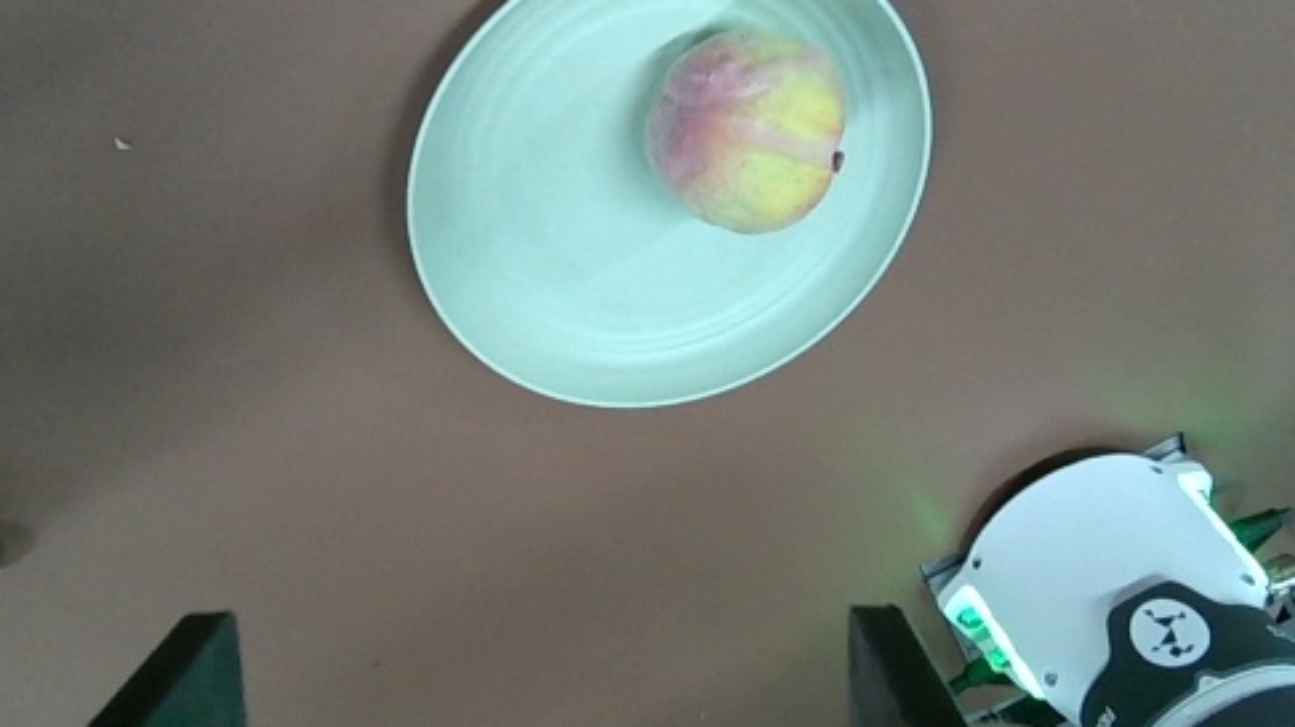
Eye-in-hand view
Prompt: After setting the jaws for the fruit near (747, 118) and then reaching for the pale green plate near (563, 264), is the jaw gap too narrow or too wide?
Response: Too narrow

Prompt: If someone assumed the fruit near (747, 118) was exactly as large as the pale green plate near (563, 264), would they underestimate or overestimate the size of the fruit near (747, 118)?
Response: Overestimate

